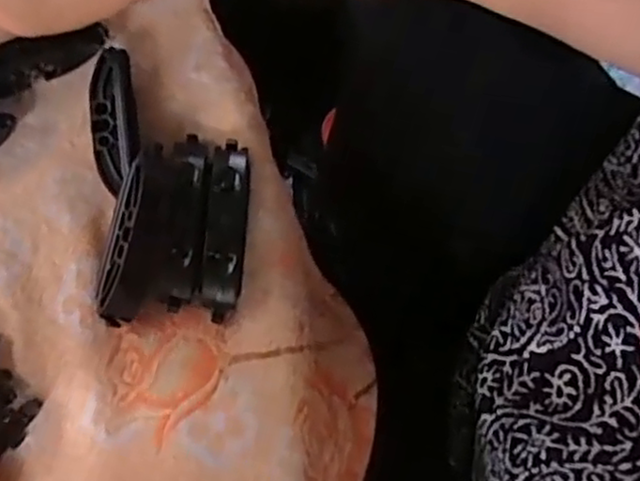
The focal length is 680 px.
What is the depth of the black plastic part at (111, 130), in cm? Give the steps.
Edges: (101, 51), (117, 197)
True size ≈ 7.0 cm
Size in the image = √((117 - 101)² + (197 - 51)²) = 147 px
Distance = focal length × true size / size in the image = 680 × 7.0 / 147 = 32.4 cm
